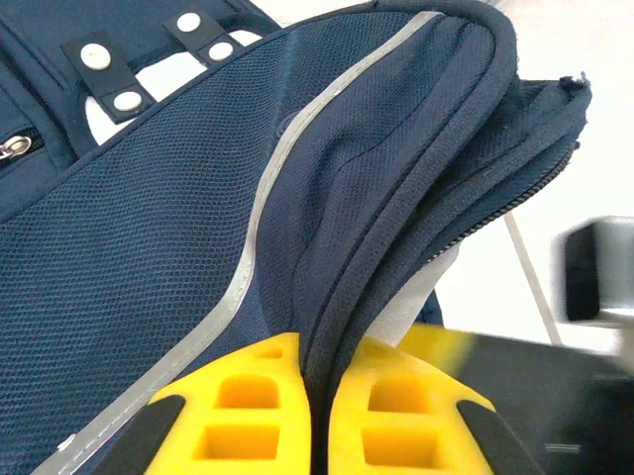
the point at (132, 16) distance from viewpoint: 26.7 centimeters.
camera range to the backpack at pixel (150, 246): 15.3 centimeters.
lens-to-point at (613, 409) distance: 11.1 centimeters.
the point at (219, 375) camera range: 7.1 centimeters.
